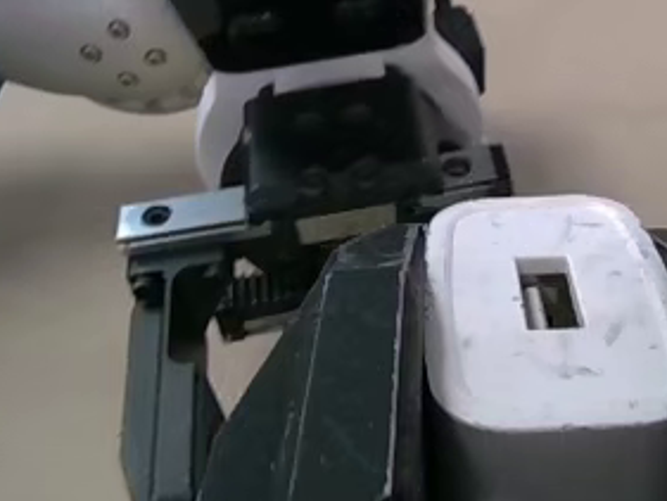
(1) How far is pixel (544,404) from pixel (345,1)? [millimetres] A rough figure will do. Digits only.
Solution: 101
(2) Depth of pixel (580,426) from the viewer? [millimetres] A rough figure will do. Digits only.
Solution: 68
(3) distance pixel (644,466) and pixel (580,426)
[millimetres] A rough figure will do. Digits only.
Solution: 7
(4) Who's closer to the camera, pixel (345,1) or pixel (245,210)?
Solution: pixel (345,1)
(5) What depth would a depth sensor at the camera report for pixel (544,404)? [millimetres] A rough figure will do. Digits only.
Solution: 70
